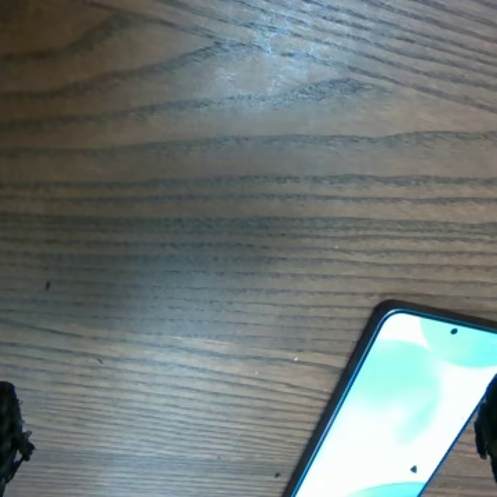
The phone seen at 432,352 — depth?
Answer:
~21.0cm
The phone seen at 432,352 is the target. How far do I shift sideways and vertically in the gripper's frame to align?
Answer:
right 9.2cm, down 6.4cm
